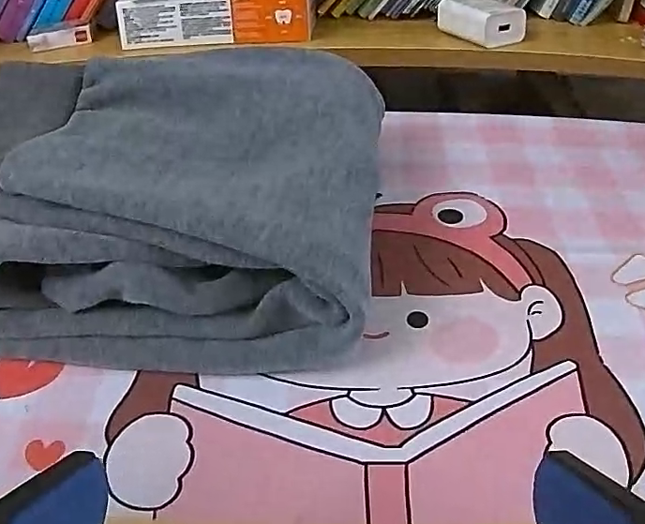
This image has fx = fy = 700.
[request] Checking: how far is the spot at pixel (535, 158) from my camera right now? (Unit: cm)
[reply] 42 cm
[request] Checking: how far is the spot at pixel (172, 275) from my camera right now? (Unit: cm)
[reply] 27 cm
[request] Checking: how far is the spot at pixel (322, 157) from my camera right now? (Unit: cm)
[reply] 29 cm
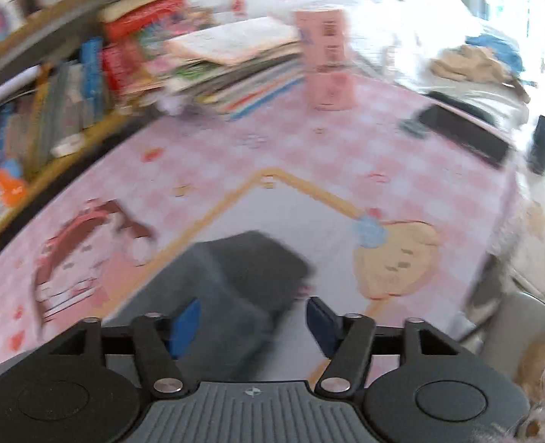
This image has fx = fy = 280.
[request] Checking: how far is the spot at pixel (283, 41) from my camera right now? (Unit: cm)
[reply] 43 cm
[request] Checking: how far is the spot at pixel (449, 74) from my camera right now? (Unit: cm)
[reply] 110 cm
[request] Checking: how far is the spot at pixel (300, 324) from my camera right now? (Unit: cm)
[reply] 22 cm
